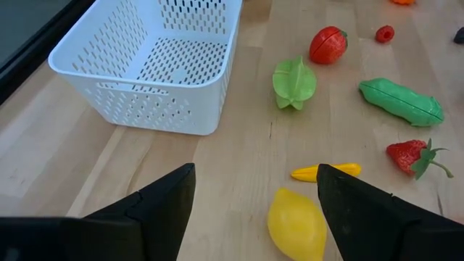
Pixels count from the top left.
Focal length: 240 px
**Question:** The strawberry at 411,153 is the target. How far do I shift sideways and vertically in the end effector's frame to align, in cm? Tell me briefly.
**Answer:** Go 15.8 cm to the right and 3.8 cm down.

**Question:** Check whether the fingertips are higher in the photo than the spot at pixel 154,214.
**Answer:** Yes.

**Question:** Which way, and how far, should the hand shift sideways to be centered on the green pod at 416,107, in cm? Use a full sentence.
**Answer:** Taken left-right from the claw, the green pod at 416,107 is located 18.7 cm to the right.

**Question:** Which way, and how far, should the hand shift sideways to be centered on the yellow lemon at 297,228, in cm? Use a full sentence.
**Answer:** Taken left-right from the claw, the yellow lemon at 297,228 is located 3.6 cm to the right.

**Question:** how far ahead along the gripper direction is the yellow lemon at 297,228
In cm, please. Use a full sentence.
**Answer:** The yellow lemon at 297,228 lies ahead of the gripper tips, along the gripper axis, by 4.0 cm.

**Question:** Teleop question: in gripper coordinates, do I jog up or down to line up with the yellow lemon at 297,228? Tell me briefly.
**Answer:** It's down in the gripper's frame.

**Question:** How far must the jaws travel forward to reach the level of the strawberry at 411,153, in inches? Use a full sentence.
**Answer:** The forward distance from the fingertips along the tool axis to the strawberry at 411,153 is 4.1 in.

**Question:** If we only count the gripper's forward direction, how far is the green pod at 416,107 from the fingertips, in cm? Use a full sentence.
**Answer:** Along where the gripper points, the separation between its tips and the green pod at 416,107 is 15.0 cm.

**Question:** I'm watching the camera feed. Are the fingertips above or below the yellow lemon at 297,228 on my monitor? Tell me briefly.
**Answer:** The fingertips appear above the yellow lemon at 297,228 in the image.

